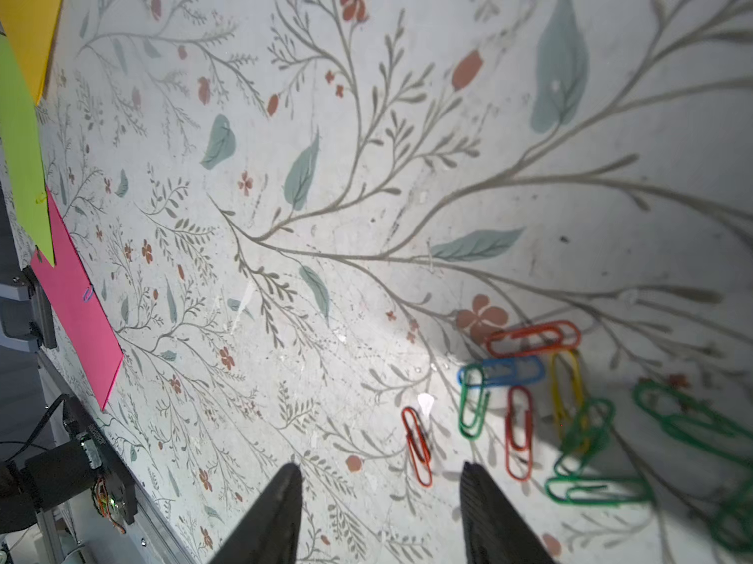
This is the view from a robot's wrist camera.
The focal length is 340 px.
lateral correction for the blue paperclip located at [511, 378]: Right
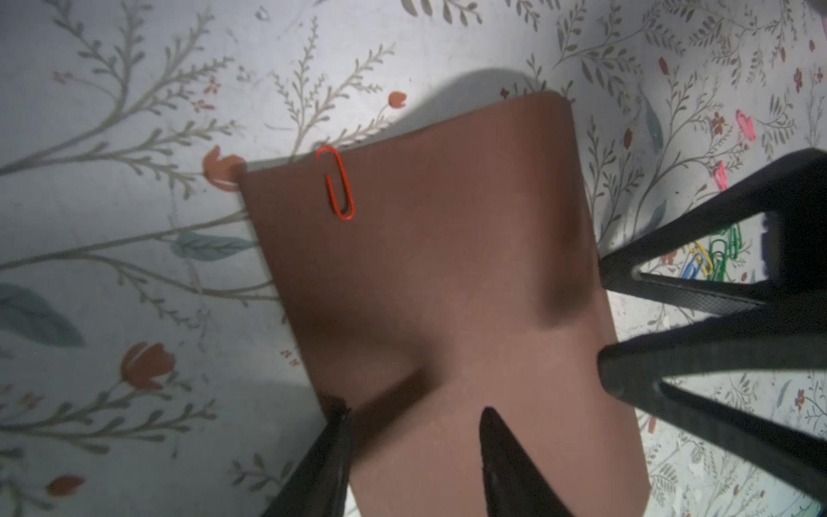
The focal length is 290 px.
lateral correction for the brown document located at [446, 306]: Right
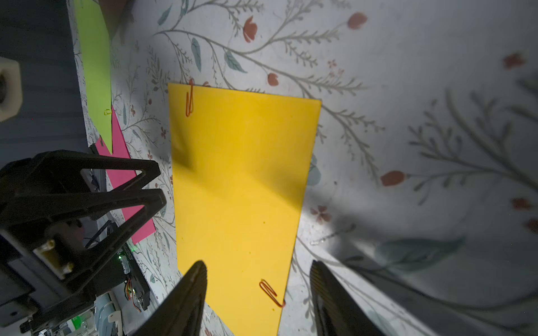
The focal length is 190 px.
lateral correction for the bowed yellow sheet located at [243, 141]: Left
